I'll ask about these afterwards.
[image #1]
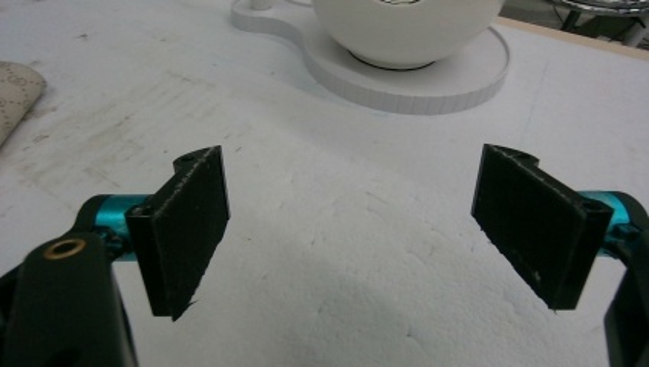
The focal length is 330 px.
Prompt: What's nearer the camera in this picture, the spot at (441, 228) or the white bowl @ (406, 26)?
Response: The spot at (441, 228).

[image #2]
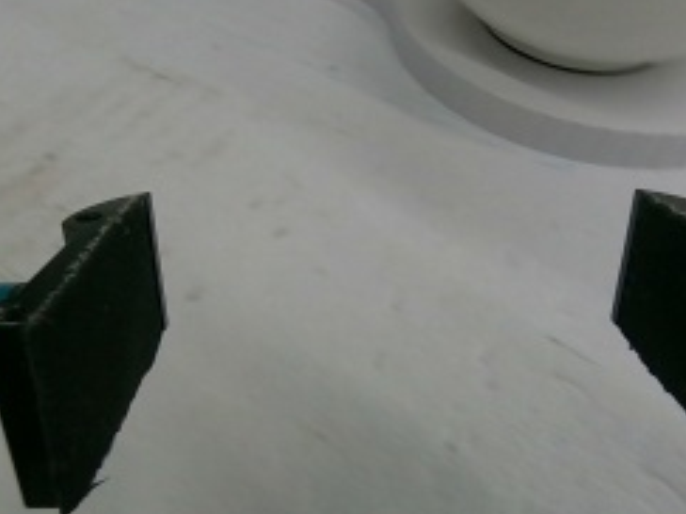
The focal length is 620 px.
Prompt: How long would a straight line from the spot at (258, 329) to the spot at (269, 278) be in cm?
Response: Best guess: 1.7 centimeters.

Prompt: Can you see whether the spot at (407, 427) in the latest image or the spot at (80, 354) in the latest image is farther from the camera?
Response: The spot at (407, 427) in the latest image sits farther back.

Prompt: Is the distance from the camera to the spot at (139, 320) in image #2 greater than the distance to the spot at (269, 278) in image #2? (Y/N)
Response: N.

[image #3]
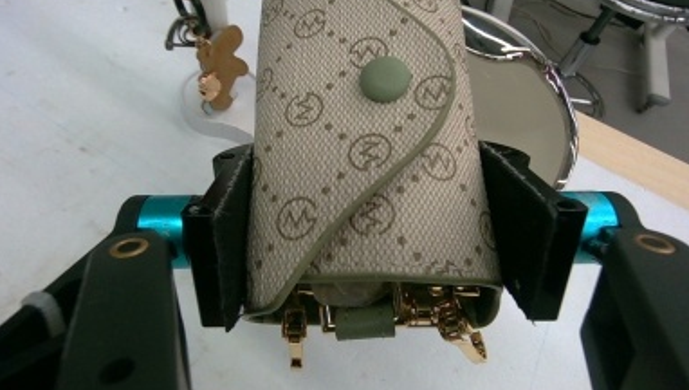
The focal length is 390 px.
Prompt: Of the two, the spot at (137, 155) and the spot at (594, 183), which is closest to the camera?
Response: That would be the spot at (137, 155).

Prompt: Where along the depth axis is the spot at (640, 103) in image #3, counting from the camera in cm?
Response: 126.8 centimeters or so.

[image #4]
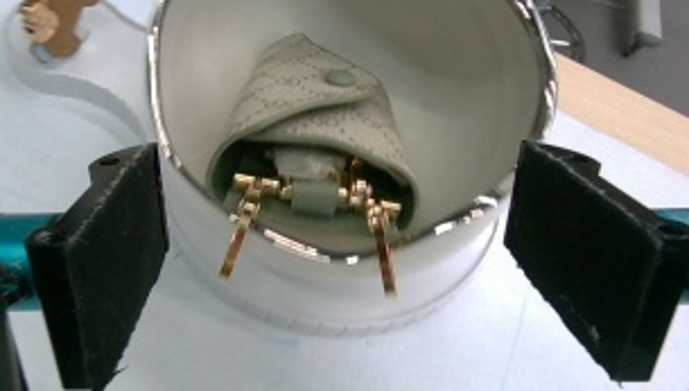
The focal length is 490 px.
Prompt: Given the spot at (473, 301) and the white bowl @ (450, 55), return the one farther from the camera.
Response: The spot at (473, 301).

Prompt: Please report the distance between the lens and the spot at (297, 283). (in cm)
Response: It's roughly 19.5 centimeters from the lens.

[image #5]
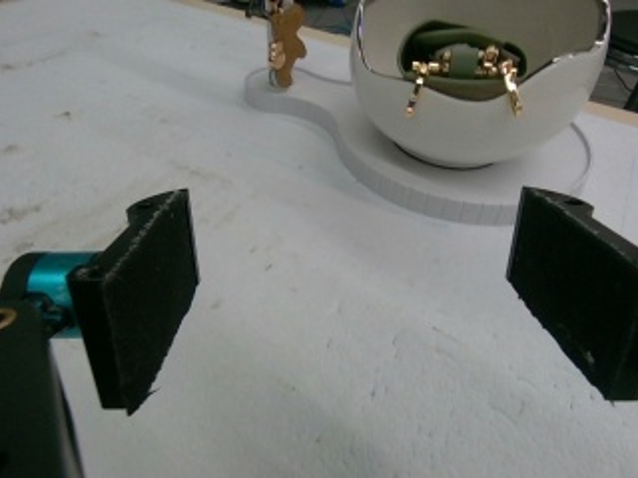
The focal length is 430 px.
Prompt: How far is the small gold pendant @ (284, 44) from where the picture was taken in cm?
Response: Looks like 30.3 centimeters.

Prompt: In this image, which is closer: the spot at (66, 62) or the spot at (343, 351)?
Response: The spot at (343, 351), I think.

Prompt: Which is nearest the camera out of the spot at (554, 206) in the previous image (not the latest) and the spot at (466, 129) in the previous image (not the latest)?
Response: The spot at (554, 206) in the previous image (not the latest), it seems.

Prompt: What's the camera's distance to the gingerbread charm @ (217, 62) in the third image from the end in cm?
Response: Approximately 22.5 centimeters.

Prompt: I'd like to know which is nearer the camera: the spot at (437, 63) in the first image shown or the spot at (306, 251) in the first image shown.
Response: The spot at (306, 251) in the first image shown is closer.

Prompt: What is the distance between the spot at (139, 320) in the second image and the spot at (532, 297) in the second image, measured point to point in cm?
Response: The distance is about 11.3 centimeters.

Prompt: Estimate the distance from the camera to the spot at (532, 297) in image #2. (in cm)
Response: It's roughly 17.3 centimeters from the lens.

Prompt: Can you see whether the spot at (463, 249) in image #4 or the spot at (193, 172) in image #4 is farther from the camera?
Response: The spot at (463, 249) in image #4.

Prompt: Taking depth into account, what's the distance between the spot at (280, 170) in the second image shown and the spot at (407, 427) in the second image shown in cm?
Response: About 9.7 centimeters.

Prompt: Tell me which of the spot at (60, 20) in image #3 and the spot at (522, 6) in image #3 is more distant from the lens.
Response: The spot at (522, 6) in image #3, I'd say.

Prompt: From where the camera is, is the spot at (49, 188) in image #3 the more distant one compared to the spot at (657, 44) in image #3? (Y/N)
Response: N.

